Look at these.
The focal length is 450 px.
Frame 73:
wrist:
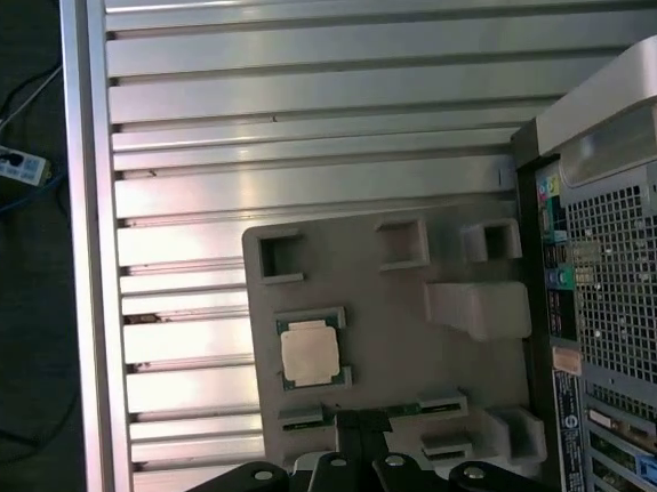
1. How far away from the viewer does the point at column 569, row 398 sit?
approx. 0.350 metres
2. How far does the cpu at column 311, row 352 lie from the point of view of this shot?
approx. 0.346 metres
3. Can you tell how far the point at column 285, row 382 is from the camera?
approx. 0.348 metres
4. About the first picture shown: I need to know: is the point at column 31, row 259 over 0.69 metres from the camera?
yes
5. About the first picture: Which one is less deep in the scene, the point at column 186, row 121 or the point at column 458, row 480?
the point at column 458, row 480
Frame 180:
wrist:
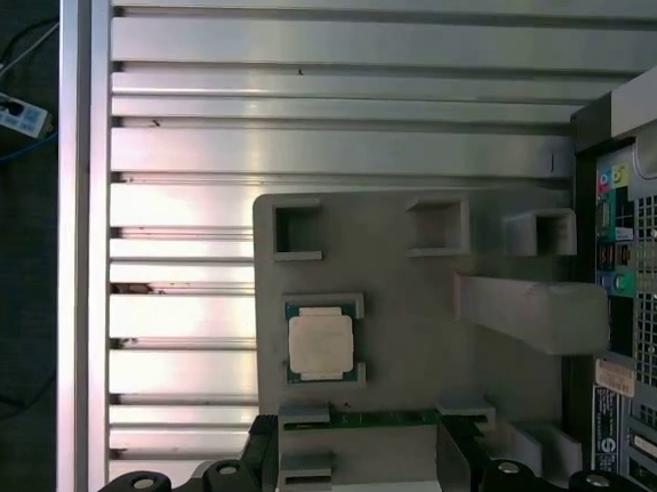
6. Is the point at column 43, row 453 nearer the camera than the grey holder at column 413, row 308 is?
no
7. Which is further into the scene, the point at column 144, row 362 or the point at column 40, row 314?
the point at column 40, row 314
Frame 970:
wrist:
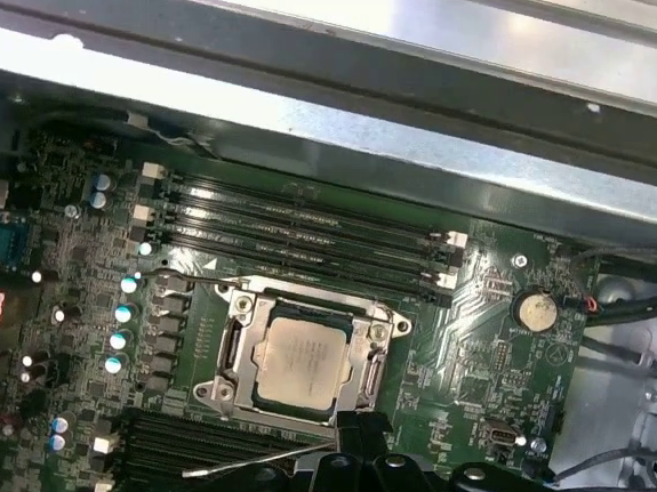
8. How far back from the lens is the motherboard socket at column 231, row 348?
approx. 0.231 metres
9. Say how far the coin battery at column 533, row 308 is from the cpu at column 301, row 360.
approx. 0.123 metres
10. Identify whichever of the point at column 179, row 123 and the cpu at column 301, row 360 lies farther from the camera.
the cpu at column 301, row 360
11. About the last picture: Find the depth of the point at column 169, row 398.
approx. 0.236 metres
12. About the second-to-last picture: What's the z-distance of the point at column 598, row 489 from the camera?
approx. 0.100 metres
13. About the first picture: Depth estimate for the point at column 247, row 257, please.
approx. 0.364 metres
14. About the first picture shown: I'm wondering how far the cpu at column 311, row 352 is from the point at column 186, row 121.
approx. 0.215 metres
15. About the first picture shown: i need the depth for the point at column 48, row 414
approx. 1.140 metres
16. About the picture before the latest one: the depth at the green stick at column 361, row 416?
approx. 0.311 metres
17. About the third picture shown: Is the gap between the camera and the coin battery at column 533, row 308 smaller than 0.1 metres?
no
